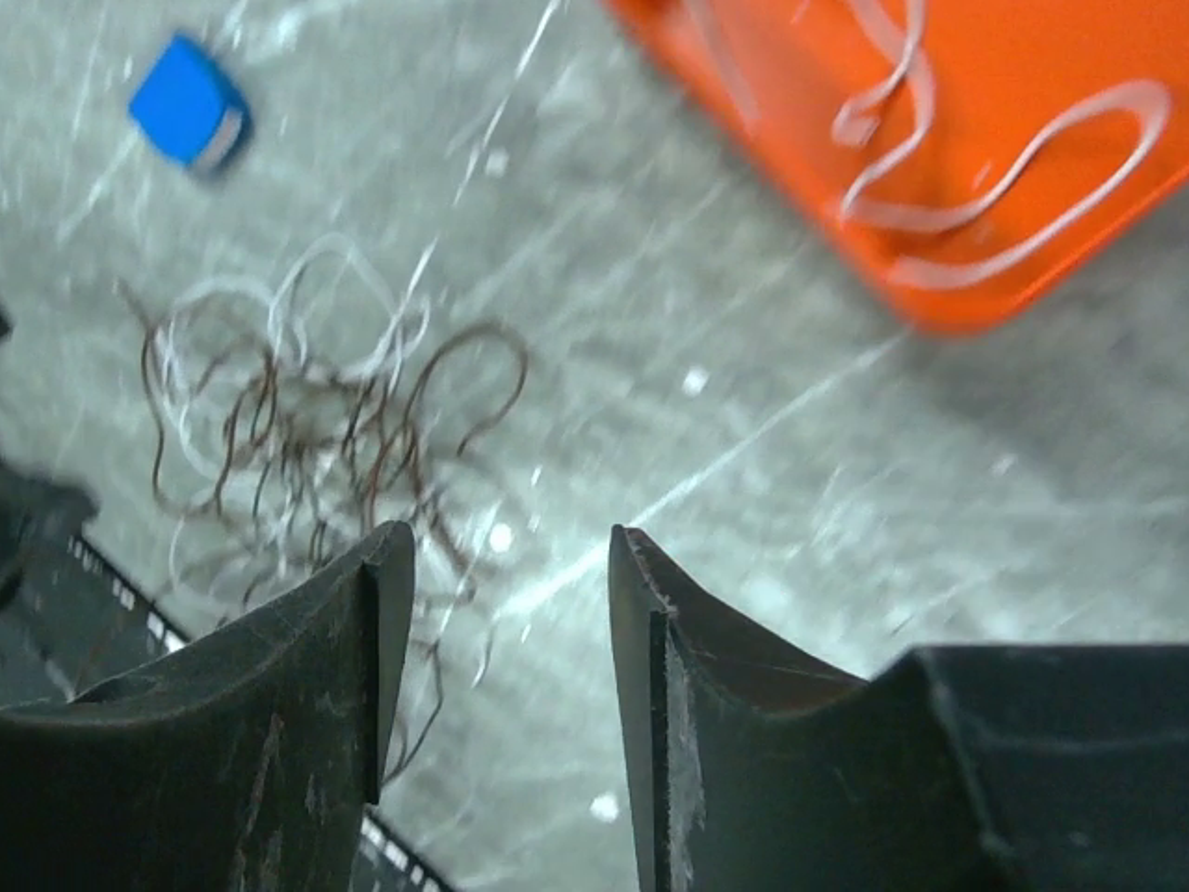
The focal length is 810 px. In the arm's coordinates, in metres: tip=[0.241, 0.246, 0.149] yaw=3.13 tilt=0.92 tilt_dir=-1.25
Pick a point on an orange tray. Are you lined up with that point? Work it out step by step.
Orange tray: at (771, 60)
Going straight down, the gripper lands at: (693, 489)
Error right in the picture ≈ 0.027 m
Error up in the picture ≈ 0.142 m
Picture right, in the arm's axes = (cos(yaw), sin(yaw)) = (cos(3.13), sin(3.13)) = (-1.000, 0.012)
Picture up, in the arm's axes = (-sin(yaw), cos(yaw)) = (-0.012, -1.000)
Move = error right × picture right + error up × picture up = 0.027 × (-1.000, 0.012) + 0.142 × (-0.012, -1.000) = (-0.029, -0.142) m
Target = tip + move = (0.241, 0.246) + (-0.029, -0.142) = (0.212, 0.104) m
Length of the move = √((-0.029)² + (-0.142)²) = 0.145 m
Lined up (within 0.02 m)? 0.145 ≥ 0.02, so no
